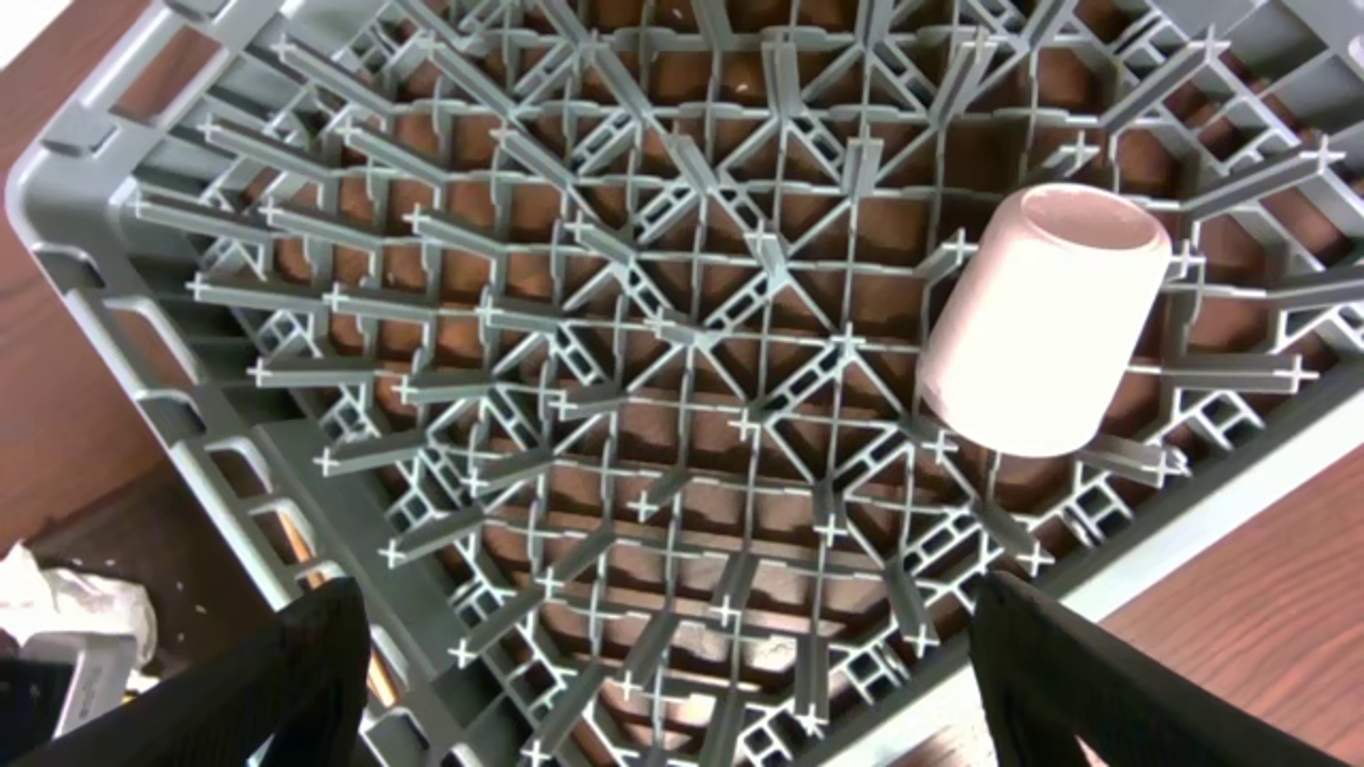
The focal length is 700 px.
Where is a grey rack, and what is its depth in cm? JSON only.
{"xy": [197, 226], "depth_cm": 37.2}
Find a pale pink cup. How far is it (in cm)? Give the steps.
Position in the image: (1026, 358)
Edge pixels: (984, 444), (1104, 192)
Size in the image = sqrt((1104 - 984)**2 + (444 - 192)**2) = 279 px
Real size ~ 10.2 cm
Depth = focal length * real size / size in the image = 700 * 10.2 / 279 = 25.6 cm
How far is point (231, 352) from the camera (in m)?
0.389
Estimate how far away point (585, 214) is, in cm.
35.8
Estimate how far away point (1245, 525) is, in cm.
31.9
